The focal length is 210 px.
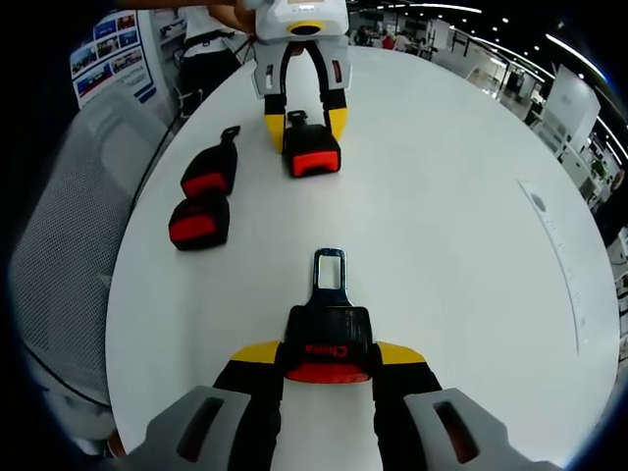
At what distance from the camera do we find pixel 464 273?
5.99 inches

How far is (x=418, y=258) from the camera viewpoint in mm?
160

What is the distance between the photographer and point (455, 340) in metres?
0.125

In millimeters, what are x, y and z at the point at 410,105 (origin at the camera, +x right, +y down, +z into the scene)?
(179, -275, 318)

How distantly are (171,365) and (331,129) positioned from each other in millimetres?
273

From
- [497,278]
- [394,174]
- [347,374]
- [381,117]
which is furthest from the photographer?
[381,117]

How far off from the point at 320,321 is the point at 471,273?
0.468 feet

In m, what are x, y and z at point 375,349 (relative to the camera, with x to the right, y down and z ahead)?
(0.028, 0.054, 0.095)

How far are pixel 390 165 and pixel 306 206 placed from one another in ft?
0.365

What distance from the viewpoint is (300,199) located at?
192 millimetres

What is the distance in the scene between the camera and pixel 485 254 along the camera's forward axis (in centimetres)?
16.0

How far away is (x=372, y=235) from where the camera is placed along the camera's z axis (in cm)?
17.1

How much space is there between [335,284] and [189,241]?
124 mm

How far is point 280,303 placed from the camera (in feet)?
0.476

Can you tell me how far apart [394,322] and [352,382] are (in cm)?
5.8

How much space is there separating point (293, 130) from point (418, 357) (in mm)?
232

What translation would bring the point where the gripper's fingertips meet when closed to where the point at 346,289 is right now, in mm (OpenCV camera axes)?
(15, -29, 23)

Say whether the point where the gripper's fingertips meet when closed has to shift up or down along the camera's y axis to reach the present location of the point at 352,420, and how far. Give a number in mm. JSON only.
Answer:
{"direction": "down", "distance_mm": 57}

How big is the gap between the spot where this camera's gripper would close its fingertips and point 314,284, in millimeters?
40

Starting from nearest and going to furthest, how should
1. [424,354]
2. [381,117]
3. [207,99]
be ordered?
[424,354], [381,117], [207,99]

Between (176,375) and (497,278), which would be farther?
(497,278)

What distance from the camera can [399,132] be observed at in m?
0.255

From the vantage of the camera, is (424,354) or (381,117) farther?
(381,117)

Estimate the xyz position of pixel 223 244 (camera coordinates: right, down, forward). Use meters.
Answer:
(-0.085, 0.001, 0.169)

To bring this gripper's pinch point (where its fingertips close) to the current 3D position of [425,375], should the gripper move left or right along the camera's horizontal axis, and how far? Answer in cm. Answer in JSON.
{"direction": "right", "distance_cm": 3.9}

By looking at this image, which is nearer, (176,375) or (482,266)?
(176,375)

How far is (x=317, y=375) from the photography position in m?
0.096
